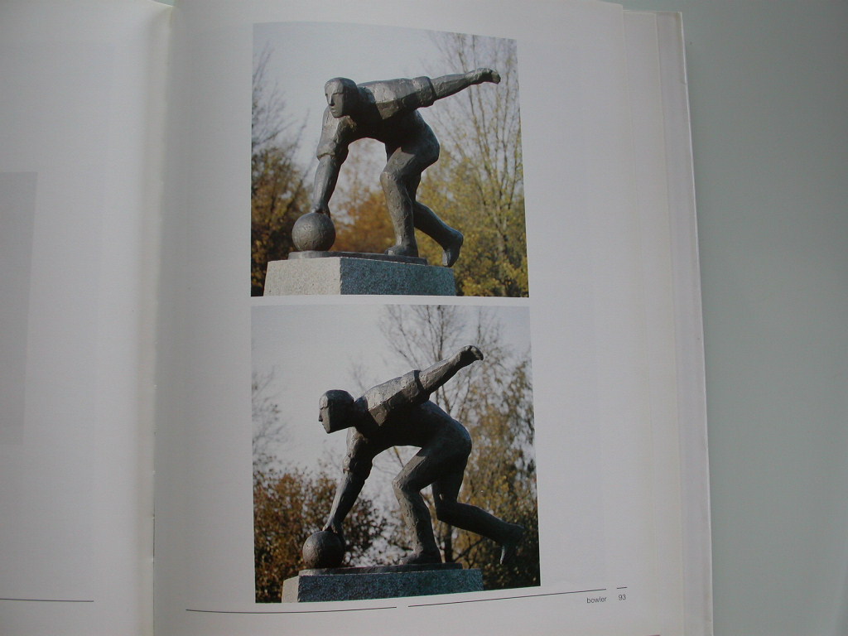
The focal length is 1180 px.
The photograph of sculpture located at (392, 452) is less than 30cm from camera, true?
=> no
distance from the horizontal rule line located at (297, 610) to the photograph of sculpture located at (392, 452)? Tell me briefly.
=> roughly 8.0cm
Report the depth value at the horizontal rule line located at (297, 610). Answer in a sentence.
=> The camera is 51.1cm from the horizontal rule line located at (297, 610).
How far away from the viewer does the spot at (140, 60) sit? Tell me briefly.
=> About 54.5cm.
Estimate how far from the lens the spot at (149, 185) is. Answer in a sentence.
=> I'd say 53.7cm.
